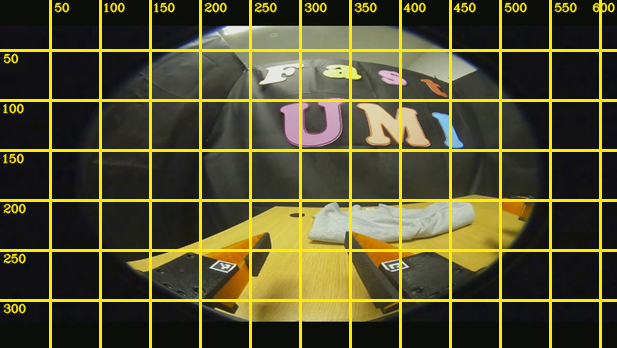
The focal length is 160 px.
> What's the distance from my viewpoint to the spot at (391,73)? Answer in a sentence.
From the lens, the spot at (391,73) is about 618 millimetres away.
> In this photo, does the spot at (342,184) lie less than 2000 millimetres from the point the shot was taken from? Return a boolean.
True
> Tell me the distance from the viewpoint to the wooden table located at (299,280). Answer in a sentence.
The wooden table located at (299,280) lies at roughly 193 millimetres from the camera.
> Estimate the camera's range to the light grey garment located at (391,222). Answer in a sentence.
The scene depth at the light grey garment located at (391,222) is 347 millimetres.
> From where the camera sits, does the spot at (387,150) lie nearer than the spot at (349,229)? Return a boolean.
False
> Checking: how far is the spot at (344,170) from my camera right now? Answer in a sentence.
The camera is separated from the spot at (344,170) by 637 millimetres.
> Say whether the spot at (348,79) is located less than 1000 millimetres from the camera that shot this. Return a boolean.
True
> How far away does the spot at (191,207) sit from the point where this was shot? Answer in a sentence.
The spot at (191,207) lies at roughly 537 millimetres from the camera.
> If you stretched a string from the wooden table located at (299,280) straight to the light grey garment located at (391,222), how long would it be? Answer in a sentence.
Taking depth into account, the wooden table located at (299,280) and the light grey garment located at (391,222) are 281 millimetres apart.
